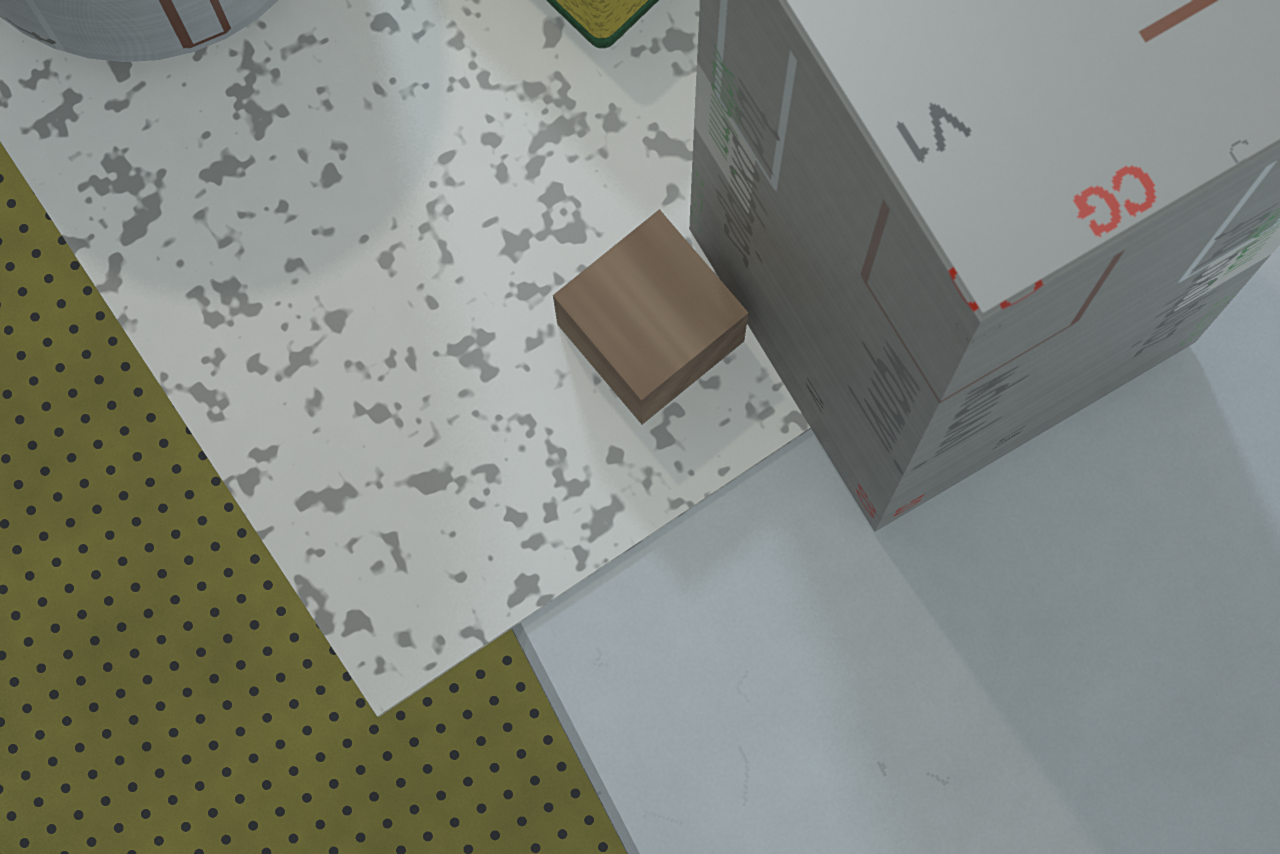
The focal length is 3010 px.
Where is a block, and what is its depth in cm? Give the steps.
Pixel: (650, 316)
Opposite edges: (592, 365), (709, 267)
Span in pixels = sqrt((709 - 592)**2 + (365 - 267)**2) = 153 px
True span ~ 3.0 cm
Distance = focal length * true span / span in pixels = 3010 * 3.0 / 153 = 59.0 cm
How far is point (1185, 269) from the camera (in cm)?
47.4
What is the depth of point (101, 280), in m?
0.603
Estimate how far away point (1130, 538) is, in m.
0.595
